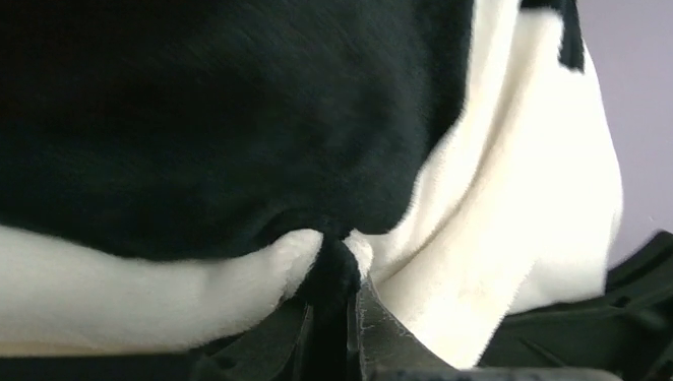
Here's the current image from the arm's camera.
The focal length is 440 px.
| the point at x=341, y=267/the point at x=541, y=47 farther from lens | point at x=541, y=47 |
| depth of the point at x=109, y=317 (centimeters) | 10.9 |
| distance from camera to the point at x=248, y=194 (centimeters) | 11.2 |
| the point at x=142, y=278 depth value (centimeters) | 10.8 |
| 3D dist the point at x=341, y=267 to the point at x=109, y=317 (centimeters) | 5.8 |
